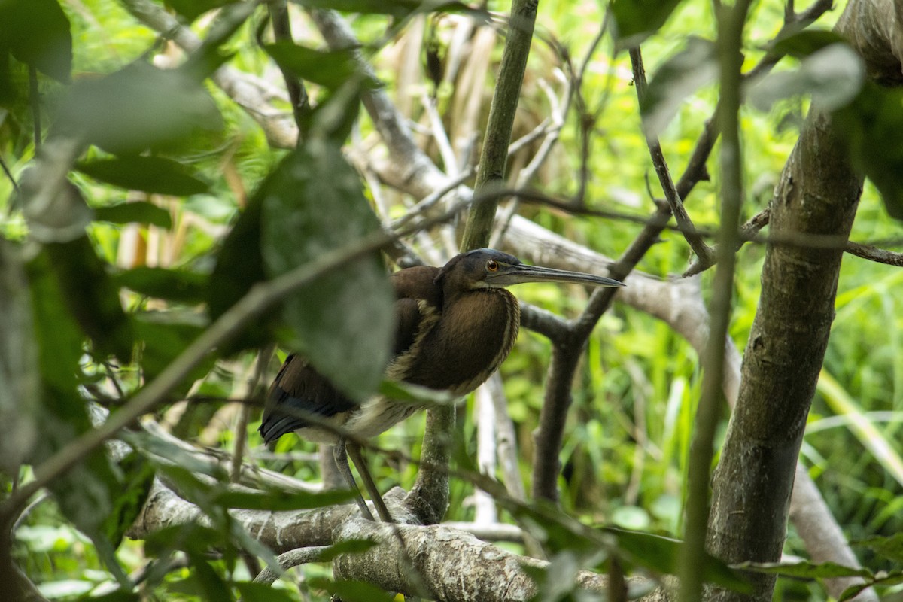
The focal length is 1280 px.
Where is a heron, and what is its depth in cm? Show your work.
Position in the image: (424, 354)
Edge pixels: (266, 442), (554, 268)
Span in the image = sqrt((554 - 266)^2 + (442 - 268)^2) = 336 px
Actual span: about 37.0 cm
Distance from the camera = focal length * actual span / span in the image = 1280 * 37.0 / 336 = 141.0 cm
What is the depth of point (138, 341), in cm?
71.4
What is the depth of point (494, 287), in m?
1.425
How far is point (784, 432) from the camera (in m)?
1.015
